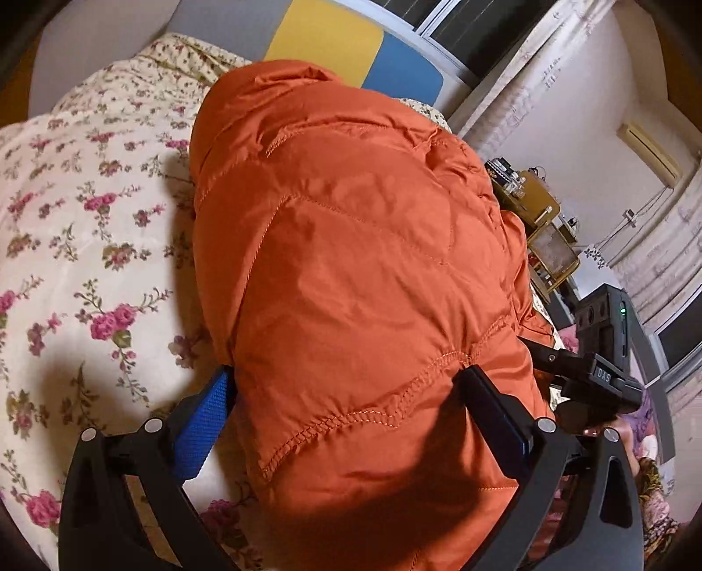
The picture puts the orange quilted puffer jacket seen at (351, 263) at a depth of 10.0 cm.
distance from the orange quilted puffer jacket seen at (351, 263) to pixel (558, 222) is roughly 234.4 cm
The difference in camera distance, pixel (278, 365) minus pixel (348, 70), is -64.2 cm.
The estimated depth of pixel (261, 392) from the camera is 9.0 cm.
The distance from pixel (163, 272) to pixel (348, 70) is 99.3 cm.
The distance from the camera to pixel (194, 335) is 13.9 cm.
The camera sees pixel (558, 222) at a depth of 165.3 cm.
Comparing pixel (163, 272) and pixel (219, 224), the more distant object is pixel (163, 272).
